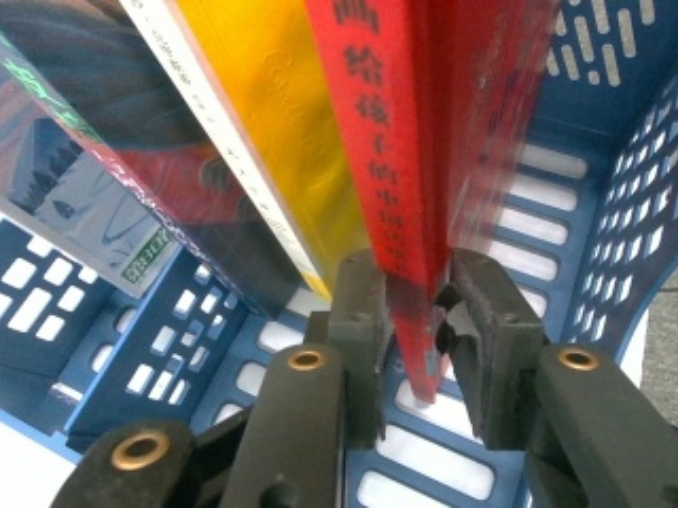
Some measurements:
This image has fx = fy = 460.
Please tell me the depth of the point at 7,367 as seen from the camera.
Roughly 23.2 cm
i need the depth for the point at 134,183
Roughly 13.7 cm
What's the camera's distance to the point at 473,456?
Roughly 21.8 cm
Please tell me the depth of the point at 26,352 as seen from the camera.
Roughly 23.9 cm
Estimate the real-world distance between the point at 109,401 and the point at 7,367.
Roughly 9.0 cm
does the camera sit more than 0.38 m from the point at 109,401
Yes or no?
No
